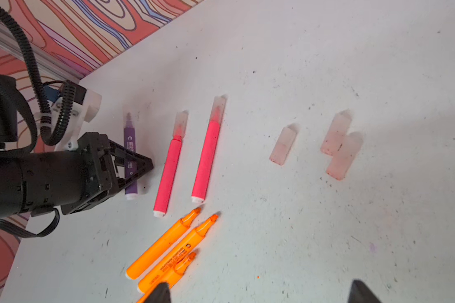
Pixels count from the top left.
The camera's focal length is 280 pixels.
**Someone behind the camera is looking at the pink-red pen at x=214, y=128. Which way should they turn their head to see the purple pen at x=129, y=171, left or right?**
left

**Ranked by vertical place in the image, with rank 1 nearest the top edge, which of the pen cap at x=219, y=102 or the purple pen at x=129, y=171 has the higher-numbered rank?**
the purple pen

**With the gripper at the image centre, which of its sides is more likely to bump the purple pen at x=129, y=171, right or left?**
left

**With y measured upward from the image's bottom edge, which of the pen cap at x=219, y=102 or the orange pen at x=167, y=239 comes first when sorting by y ascending?**
the orange pen

